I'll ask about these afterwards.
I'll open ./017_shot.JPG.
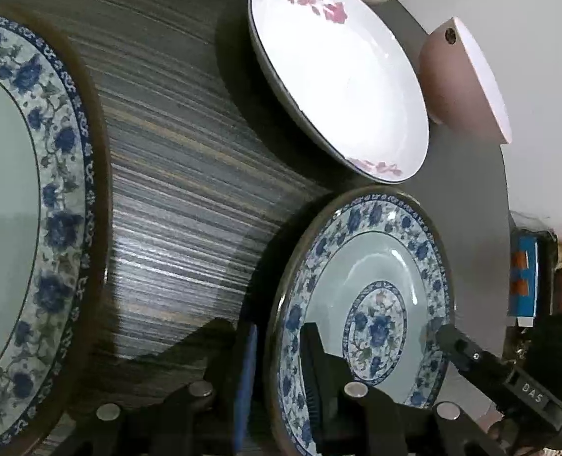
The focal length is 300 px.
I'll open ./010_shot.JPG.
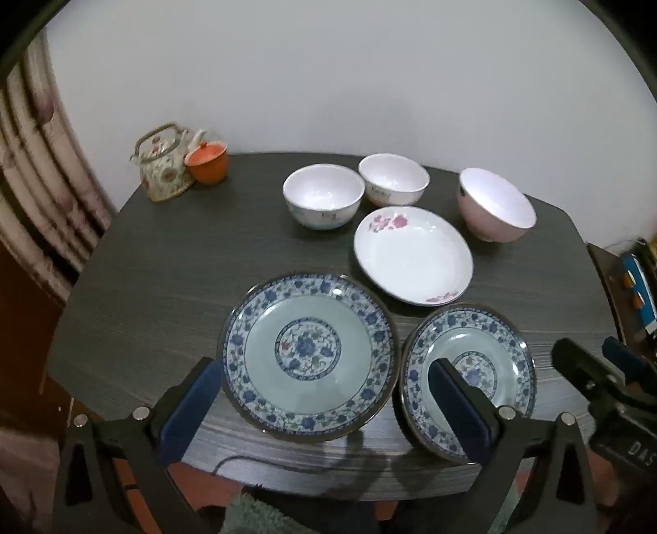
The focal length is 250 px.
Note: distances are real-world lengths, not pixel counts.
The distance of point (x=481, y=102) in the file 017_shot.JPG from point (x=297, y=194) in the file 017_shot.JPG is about 8.9 inches.
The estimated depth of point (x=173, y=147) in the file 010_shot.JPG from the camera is 15.3 inches.
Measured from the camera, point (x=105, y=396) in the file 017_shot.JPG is 4.1 inches away.
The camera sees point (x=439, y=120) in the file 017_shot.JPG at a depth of 12.4 inches.
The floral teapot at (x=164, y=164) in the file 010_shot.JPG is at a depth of 15.4 inches.
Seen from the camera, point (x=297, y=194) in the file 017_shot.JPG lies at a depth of 7.1 inches.
